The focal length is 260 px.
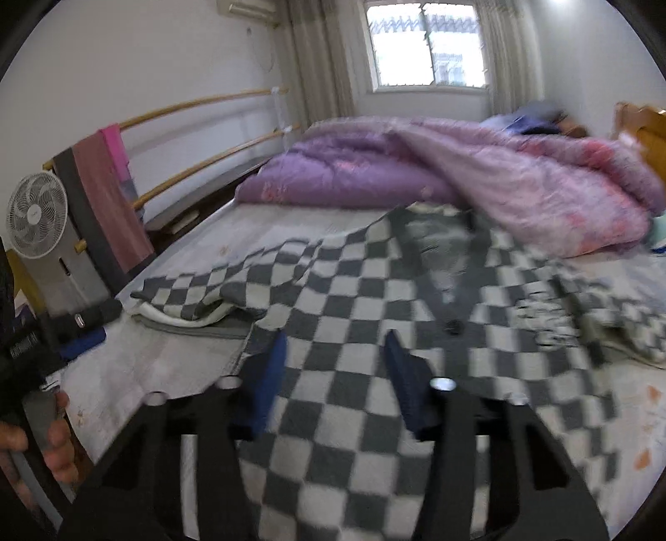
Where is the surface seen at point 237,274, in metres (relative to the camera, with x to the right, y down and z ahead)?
(-0.171, 0.006, 0.438)

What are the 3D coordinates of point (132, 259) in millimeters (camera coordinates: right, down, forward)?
(-1062, -65, 1052)

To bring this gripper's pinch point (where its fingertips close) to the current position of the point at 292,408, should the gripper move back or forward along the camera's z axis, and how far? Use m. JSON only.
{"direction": "forward", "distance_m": 0.142}

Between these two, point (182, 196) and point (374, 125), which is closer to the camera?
point (374, 125)

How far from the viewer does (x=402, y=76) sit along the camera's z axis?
2.301m

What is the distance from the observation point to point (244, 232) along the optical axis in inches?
28.58

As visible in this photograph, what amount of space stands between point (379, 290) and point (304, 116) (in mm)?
3038

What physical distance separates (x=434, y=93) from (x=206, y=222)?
110.49 inches

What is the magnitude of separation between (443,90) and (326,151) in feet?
7.591

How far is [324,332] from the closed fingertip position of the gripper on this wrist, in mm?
240

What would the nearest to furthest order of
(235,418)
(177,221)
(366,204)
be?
(235,418) < (366,204) < (177,221)

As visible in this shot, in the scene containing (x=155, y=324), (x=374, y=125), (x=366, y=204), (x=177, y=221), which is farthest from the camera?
(x=177, y=221)

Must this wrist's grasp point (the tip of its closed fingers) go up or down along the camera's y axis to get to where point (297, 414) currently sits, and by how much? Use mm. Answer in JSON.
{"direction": "down", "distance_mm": 129}

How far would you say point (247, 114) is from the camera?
2135mm

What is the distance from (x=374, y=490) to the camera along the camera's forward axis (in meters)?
0.187

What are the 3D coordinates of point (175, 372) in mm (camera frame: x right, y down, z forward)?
(-275, 177, 360)

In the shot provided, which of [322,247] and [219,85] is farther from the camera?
[219,85]

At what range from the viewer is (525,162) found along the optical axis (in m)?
0.560

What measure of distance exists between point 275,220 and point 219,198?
118.5cm

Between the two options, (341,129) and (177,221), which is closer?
(341,129)

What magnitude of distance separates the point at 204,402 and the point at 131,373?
0.488 meters

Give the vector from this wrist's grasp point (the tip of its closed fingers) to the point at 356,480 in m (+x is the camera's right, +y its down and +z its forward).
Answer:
(0.023, 0.179, 0.068)

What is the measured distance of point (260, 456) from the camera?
0.230m

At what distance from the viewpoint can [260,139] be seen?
6.475ft

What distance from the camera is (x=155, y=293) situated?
1.547 ft

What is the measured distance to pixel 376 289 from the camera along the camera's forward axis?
0.420m

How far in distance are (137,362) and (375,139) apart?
1055 millimetres
